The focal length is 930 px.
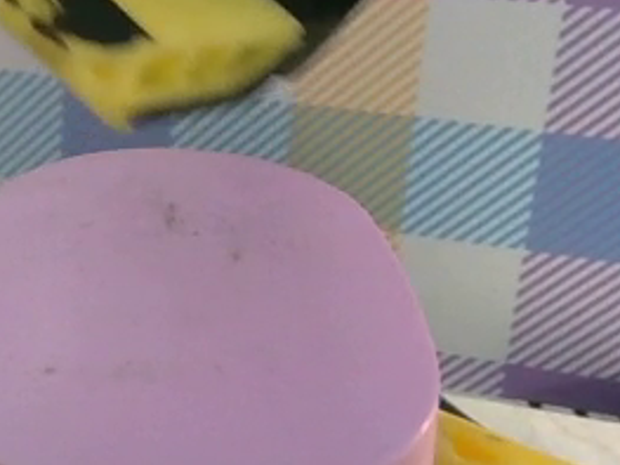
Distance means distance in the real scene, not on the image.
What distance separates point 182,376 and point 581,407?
2.320 ft

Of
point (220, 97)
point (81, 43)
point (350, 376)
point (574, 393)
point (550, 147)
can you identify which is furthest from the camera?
point (574, 393)

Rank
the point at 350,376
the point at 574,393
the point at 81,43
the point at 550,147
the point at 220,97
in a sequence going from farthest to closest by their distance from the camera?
the point at 574,393 → the point at 550,147 → the point at 220,97 → the point at 81,43 → the point at 350,376

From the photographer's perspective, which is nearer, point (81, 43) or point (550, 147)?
point (81, 43)

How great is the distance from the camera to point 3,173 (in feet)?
2.356

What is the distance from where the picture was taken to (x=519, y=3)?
25.12 inches

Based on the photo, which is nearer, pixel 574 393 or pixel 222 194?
pixel 222 194

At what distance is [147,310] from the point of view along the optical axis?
0.224 feet

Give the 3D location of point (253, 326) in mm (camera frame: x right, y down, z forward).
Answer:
(-4, 7, 68)

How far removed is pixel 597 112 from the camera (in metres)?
0.658

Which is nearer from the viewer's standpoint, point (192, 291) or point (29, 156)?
point (192, 291)

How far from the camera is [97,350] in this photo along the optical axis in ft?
0.210

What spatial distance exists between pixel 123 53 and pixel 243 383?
0.089 metres

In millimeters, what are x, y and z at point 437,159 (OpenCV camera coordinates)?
(89, -53, 679)

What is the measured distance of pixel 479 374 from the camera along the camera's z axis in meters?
0.731

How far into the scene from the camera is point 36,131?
703mm

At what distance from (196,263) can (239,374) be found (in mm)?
13

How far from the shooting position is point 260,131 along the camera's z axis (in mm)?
684

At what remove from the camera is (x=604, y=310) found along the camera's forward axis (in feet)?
2.313

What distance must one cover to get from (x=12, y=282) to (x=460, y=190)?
24.80 inches

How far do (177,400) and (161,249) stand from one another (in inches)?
0.68

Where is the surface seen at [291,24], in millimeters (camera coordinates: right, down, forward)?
(-4, -39, 174)

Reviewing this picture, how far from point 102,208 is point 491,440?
1.50 inches
